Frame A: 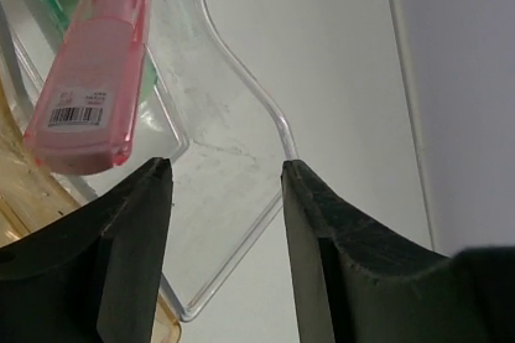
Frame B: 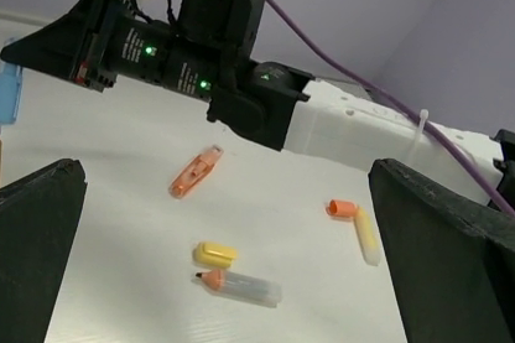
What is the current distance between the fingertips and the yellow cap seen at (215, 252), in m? 0.412
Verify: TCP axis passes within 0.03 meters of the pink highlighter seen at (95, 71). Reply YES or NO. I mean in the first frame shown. NO
